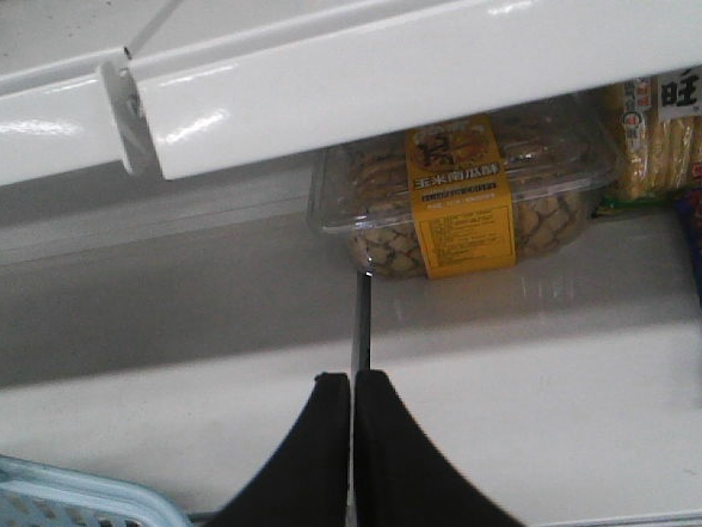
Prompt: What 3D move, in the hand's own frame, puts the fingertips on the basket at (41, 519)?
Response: You'd move 0.184 m left, 0.197 m down and 0.179 m forward.

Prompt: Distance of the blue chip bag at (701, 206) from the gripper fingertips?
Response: I'd put it at 0.438 m.

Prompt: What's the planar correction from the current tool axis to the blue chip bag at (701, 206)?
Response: Go 0.273 m right and 0.048 m down.

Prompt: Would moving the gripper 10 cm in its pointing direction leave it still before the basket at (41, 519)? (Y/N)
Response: Y

